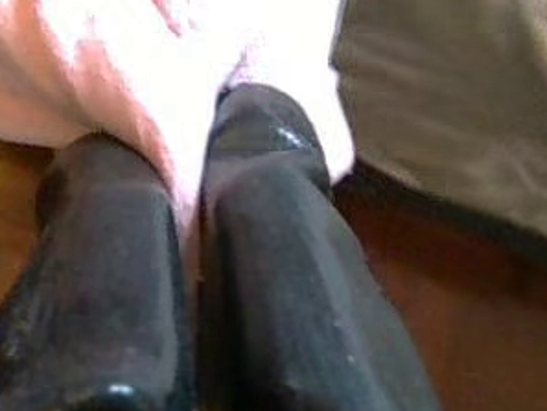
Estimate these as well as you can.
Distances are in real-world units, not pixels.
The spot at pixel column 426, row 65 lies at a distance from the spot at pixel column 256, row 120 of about 27.7 cm.
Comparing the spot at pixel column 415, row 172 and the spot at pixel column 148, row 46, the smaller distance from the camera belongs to the spot at pixel column 148, row 46.
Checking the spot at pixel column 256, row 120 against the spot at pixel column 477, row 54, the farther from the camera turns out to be the spot at pixel column 477, row 54.
